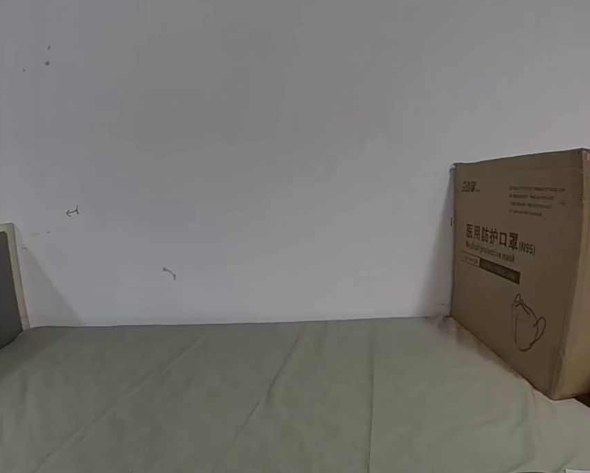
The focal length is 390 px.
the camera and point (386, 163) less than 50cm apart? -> no
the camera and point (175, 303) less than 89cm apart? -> no
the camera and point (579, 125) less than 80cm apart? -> no
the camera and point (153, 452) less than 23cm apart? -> no
